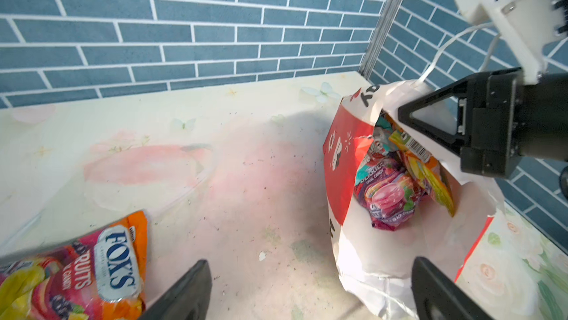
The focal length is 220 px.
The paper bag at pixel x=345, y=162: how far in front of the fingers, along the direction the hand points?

14.6 cm

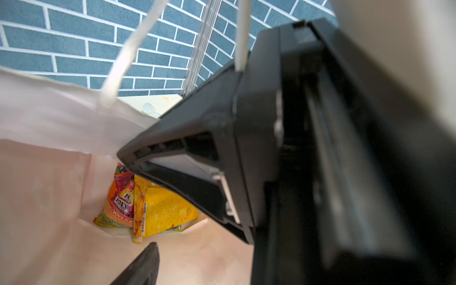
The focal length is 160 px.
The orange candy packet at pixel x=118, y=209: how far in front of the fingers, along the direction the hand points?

8.8 cm

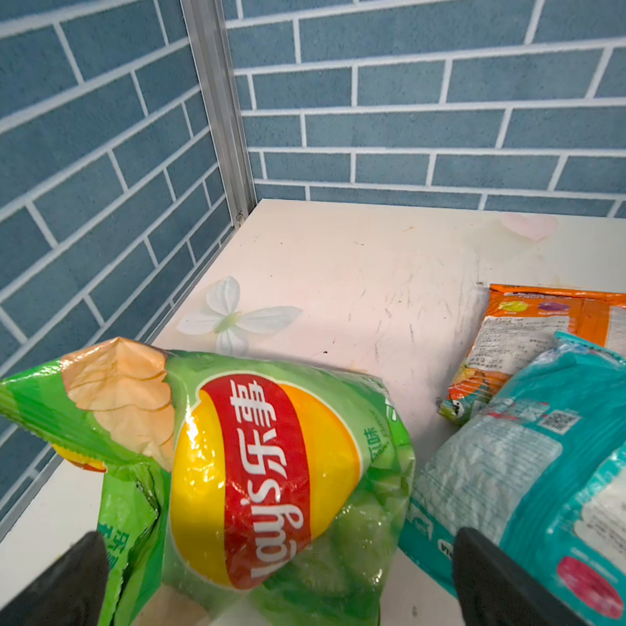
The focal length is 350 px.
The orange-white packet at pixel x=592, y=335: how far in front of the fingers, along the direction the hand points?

12.9 cm

